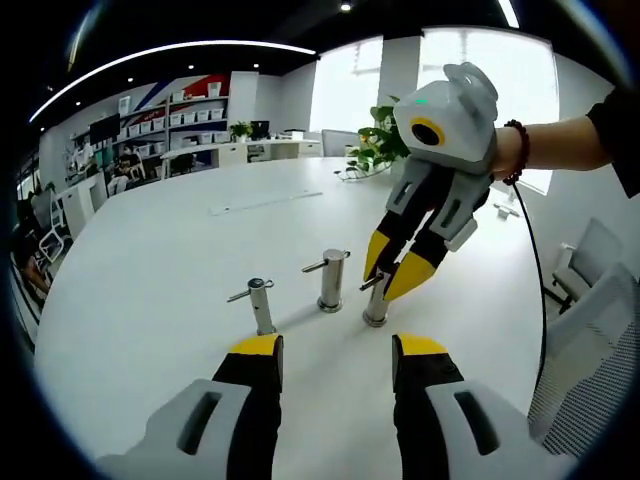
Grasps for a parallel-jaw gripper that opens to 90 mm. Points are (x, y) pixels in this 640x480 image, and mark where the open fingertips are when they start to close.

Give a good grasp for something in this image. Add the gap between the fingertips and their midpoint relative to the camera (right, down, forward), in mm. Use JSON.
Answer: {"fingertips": [[282, 290], [363, 274]], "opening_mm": 83, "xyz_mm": [-7, 37, 198]}

